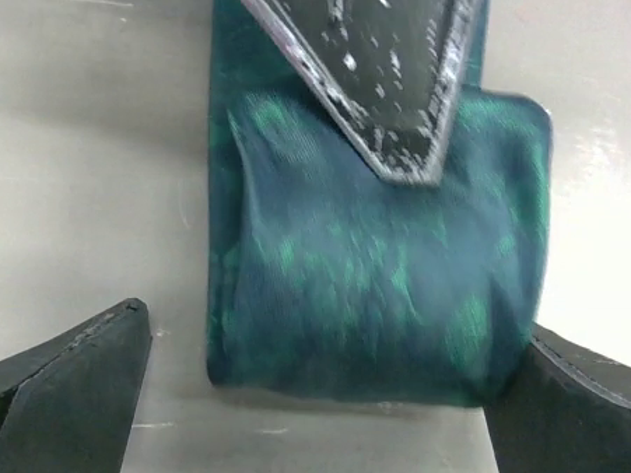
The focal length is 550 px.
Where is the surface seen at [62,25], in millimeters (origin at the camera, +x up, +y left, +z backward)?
(62, 75, -160)

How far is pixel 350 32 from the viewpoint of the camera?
98 mm

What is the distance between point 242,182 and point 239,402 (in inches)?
2.78

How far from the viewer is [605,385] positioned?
0.287ft

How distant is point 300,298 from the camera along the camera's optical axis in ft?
0.342

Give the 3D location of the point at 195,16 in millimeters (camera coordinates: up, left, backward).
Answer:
(65, 36, -161)

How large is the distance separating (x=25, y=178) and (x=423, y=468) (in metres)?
0.139

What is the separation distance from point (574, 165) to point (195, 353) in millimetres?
120

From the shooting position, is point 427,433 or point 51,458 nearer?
point 51,458

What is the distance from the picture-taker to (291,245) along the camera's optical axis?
10.4cm

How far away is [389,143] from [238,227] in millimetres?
34

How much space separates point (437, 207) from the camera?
10.7cm

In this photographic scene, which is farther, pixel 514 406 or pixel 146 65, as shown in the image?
pixel 146 65

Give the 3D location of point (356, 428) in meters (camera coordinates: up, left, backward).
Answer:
(-0.053, -0.011, -0.150)

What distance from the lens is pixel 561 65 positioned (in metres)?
0.161

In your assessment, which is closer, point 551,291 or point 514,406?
point 514,406

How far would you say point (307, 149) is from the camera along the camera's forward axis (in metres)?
0.108

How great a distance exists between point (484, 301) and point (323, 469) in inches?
2.88

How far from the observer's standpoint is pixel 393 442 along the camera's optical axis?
5.89 inches

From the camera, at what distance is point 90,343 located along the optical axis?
11.0 cm

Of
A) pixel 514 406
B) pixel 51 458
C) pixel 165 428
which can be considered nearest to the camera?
pixel 51 458

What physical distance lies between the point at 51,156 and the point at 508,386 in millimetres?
136

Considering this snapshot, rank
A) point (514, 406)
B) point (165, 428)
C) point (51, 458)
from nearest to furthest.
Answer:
point (51, 458) → point (514, 406) → point (165, 428)
